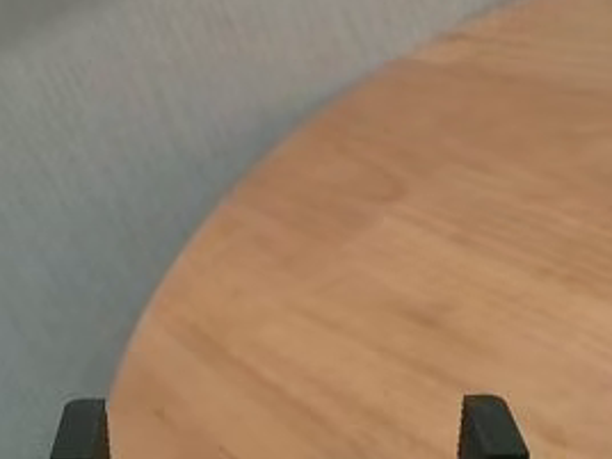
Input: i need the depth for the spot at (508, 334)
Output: Roughly 35.1 cm from the viewpoint.
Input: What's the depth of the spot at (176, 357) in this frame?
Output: It's 40.3 cm away.
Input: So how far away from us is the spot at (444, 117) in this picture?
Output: I'd estimate 48.6 cm.
